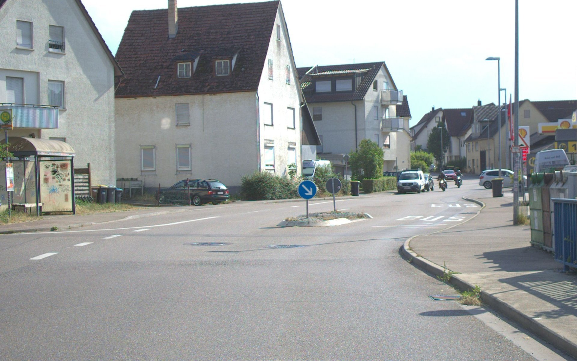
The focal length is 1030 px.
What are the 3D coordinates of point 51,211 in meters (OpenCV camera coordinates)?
(-7.72, 1.12, 33.79)

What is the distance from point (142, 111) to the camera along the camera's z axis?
65274 mm

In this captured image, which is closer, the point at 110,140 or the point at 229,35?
the point at 110,140

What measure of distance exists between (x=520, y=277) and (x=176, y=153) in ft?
172

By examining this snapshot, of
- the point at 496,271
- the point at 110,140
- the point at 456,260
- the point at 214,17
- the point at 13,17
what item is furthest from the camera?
the point at 214,17

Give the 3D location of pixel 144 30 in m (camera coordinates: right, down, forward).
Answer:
(-9.48, -9.70, 68.83)

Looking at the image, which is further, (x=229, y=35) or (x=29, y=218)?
(x=229, y=35)

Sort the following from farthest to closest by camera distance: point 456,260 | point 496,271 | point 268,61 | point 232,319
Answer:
point 268,61 → point 456,260 → point 496,271 → point 232,319

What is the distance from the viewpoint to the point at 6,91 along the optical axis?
45.8 metres

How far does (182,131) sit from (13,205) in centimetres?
3267

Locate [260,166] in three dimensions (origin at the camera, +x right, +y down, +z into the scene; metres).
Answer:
(-1.58, -0.60, 63.07)

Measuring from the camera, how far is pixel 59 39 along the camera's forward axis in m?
48.5

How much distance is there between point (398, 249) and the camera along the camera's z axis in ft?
68.8

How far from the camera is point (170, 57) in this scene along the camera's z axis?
218ft

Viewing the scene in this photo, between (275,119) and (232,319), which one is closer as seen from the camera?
(232,319)

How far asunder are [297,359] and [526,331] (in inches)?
105

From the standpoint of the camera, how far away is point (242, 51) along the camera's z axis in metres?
64.0

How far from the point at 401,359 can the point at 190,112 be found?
56.9 meters

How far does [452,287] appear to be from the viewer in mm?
13373

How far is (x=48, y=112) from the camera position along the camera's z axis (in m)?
46.2

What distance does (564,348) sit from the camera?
8.71 m

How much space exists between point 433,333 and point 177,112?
5603 cm

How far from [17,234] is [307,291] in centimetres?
1541
